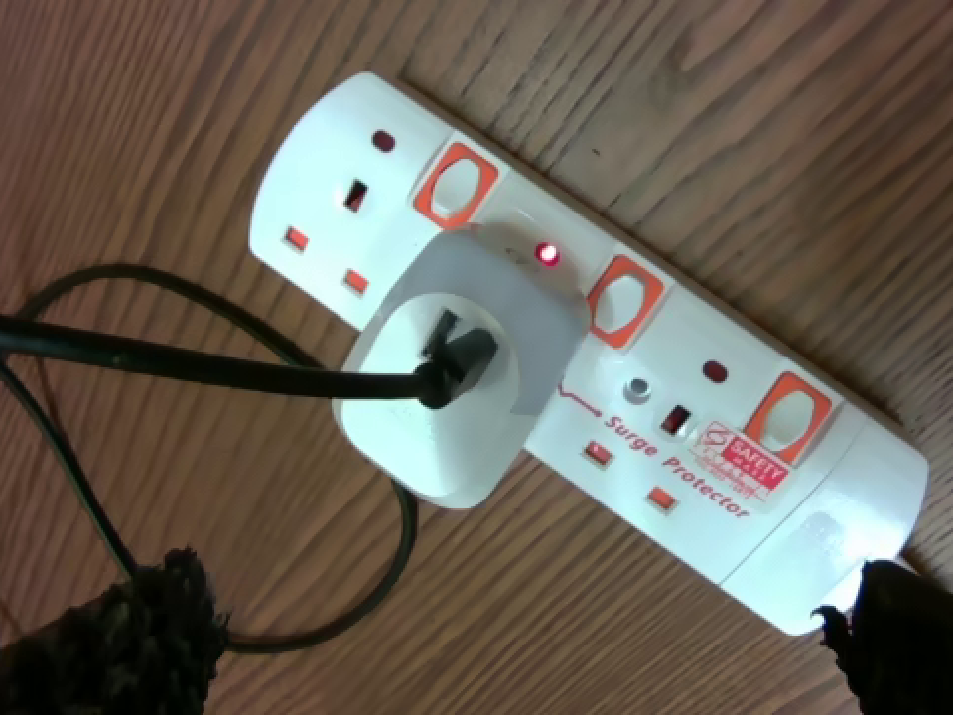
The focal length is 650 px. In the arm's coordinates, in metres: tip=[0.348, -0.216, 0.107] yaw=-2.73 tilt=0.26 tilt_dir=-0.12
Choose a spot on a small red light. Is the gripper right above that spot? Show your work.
Small red light: at (546, 255)
Where the gripper would land: (618, 389)
Error right in the image: about -0.020 m
Error up in the image: about 0.036 m
Image right, in the arm's axes = (cos(yaw), sin(yaw)) = (cos(-2.73), sin(-2.73)) = (-0.916, -0.400)
Image up, in the arm's axes = (-sin(yaw), cos(yaw)) = (0.400, -0.916)
Move = error right * image right + error up * image up = -0.020 * (-0.916, -0.400) + 0.036 * (0.400, -0.916) = (0.033, -0.025) m
Target = tip + move = (0.348, -0.216) + (0.033, -0.025) = (0.381, -0.241) m
Length of the move = sqrt(0.033^2 + (-0.025)^2) = 0.041 m
Lined up (within 0.02 m)? 0.041 >= 0.02, so no
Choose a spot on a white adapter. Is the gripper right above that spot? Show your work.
White adapter: at (447, 447)
Where the gripper would land: (618, 389)
Error right in the image: about -0.036 m
Error up in the image: about -0.006 m
Image right, in the arm's axes = (cos(yaw), sin(yaw)) = (cos(-2.73), sin(-2.73)) = (-0.916, -0.400)
Image up, in the arm's axes = (-sin(yaw), cos(yaw)) = (0.400, -0.916)
Move = error right * image right + error up * image up = -0.036 * (-0.916, -0.400) + (-0.006) * (0.400, -0.916) = (0.031, 0.020) m
Target = tip + move = (0.348, -0.216) + (0.031, 0.020) = (0.379, -0.196) m
Length of the move = sqrt(0.031^2 + 0.020^2) = 0.037 m
Lined up (within 0.02 m)? 0.037 >= 0.02, so no
